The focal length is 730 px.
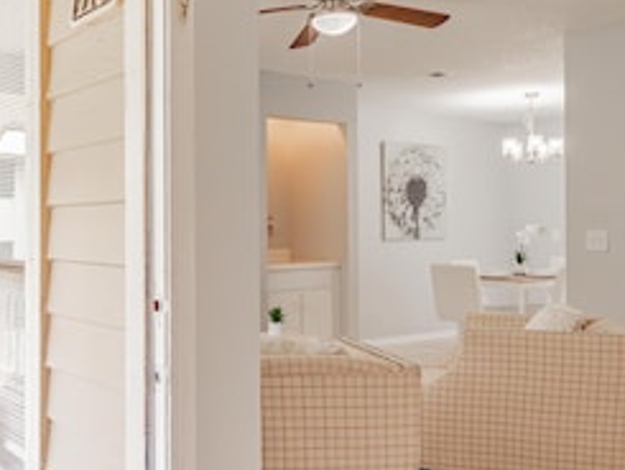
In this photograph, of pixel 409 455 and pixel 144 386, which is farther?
pixel 409 455

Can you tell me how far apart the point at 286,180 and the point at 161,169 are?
19.9 ft

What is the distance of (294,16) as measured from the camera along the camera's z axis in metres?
4.53

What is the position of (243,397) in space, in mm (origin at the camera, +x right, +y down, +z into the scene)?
(-149, 331, 1498)

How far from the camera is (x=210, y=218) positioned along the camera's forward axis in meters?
1.43

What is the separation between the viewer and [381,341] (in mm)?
7410

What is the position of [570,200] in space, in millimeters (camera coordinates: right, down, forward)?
(1602, -227, 5219)

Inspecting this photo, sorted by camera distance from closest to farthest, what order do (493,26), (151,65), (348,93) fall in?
(151,65) → (493,26) → (348,93)

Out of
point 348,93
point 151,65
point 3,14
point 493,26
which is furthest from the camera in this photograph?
point 348,93

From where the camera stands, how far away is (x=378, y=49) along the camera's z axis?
536 cm

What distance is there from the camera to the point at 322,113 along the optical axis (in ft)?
21.4

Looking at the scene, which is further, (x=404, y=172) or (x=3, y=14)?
(x=404, y=172)

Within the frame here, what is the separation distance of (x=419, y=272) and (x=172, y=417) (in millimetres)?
6642

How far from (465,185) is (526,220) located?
1.20m

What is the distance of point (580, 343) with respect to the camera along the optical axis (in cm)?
321

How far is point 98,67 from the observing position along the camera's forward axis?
1.67 m

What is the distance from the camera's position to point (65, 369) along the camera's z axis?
1800 millimetres

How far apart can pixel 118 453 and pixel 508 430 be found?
6.95 ft

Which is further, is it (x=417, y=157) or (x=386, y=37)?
(x=417, y=157)

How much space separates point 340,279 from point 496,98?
2361 mm

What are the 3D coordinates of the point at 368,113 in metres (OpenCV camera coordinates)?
(0.47, -1.17, 7.29)

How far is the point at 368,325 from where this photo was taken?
7.31 m

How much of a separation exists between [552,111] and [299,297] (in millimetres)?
3711
